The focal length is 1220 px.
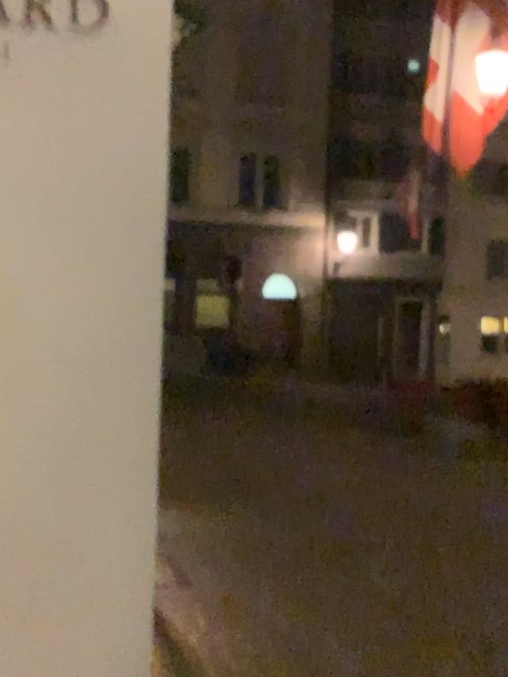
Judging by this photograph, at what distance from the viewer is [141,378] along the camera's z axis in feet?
9.99

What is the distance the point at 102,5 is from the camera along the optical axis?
9.70ft

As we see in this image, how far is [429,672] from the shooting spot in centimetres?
480

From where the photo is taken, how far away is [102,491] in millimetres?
3042

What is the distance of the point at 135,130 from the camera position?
9.79 feet

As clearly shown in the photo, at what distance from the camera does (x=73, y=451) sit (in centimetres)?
303
